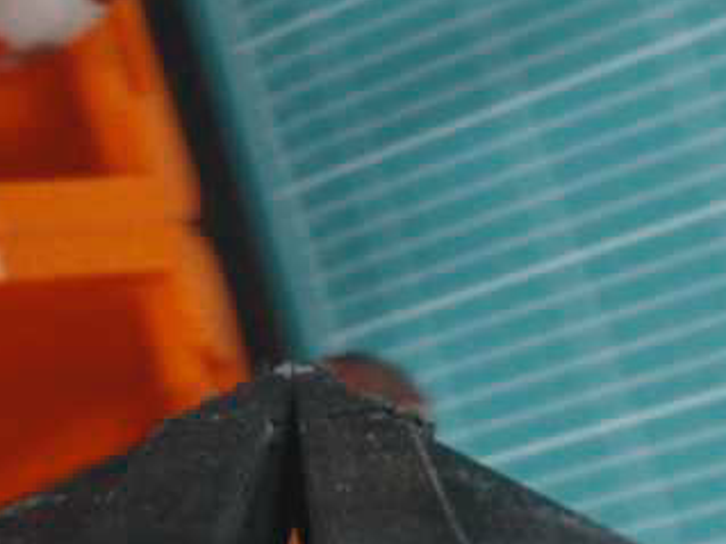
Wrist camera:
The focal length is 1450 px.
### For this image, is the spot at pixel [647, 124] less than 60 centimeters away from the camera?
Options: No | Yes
Yes

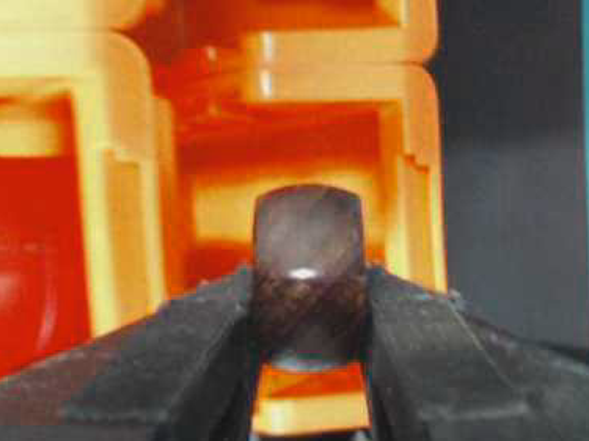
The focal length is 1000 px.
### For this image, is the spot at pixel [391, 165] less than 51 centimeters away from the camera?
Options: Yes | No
Yes

